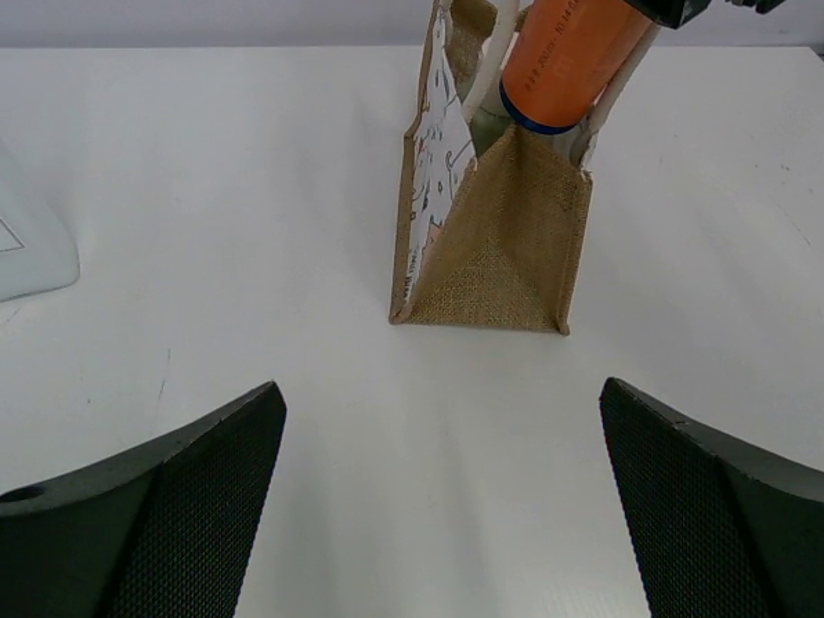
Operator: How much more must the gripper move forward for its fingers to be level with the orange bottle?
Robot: 0.173 metres
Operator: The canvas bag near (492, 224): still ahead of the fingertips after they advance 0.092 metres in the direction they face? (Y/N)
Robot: Y
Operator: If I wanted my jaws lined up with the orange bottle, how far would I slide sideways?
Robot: right 0.060 metres
